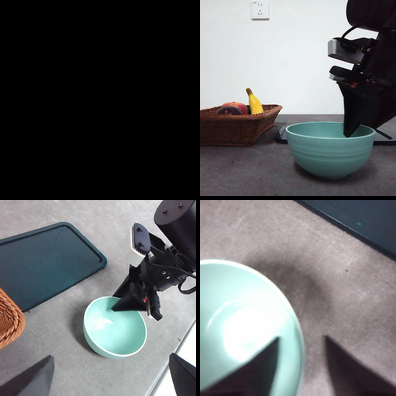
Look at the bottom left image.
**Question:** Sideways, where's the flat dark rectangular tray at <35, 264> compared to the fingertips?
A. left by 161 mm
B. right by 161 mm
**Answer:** A.

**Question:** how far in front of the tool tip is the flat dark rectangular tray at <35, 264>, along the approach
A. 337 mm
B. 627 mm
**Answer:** A.

